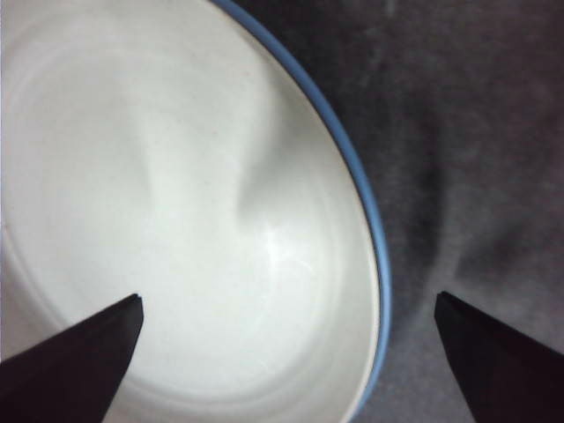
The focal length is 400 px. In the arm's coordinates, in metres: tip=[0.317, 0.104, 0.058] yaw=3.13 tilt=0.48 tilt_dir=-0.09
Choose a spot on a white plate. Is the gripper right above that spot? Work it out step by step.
White plate: pixel (174, 174)
Where the gripper would land: (320, 274)
Gap right in the image ≈ -0.063 m
Gap up in the image ≈ 0.029 m
Image right, in the arm's axes = (cos(yaw), sin(yaw)) = (cos(3.13), sin(3.13)) = (-1.000, 0.012)
Image up, in the arm's axes = (-sin(yaw), cos(yaw)) = (-0.012, -1.000)
Move = gap right × image right + gap up × image up = -0.063 × (-1.000, 0.012) + 0.029 × (-0.012, -1.000) = (0.063, -0.030) m
Target = tip + move = (0.317, 0.104) + (0.063, -0.030) = (0.380, 0.074) m
Distance to move = √(0.063² + (-0.030)²) = 0.070 m
Lined up (within 0.02 m)? 0.070 ≥ 0.02, so no
